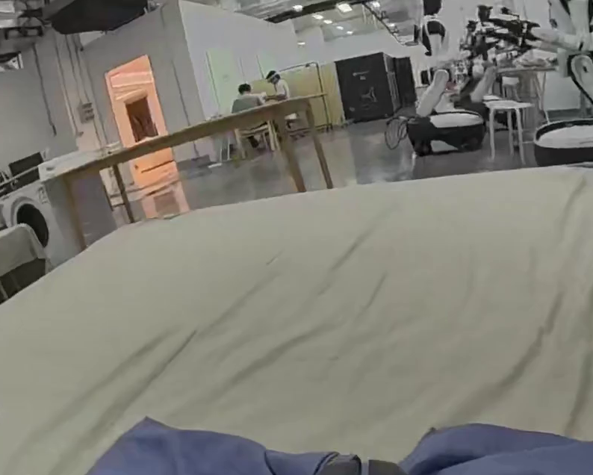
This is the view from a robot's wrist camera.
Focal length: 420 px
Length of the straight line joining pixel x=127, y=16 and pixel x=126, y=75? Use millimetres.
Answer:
1144mm
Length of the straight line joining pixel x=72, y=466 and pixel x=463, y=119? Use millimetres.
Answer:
3795mm
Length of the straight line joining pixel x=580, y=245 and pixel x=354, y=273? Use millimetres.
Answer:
336mm
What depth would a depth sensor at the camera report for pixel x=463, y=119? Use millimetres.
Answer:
3494mm
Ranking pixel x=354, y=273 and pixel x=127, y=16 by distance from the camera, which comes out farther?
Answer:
pixel x=127, y=16
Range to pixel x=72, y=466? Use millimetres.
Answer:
346mm
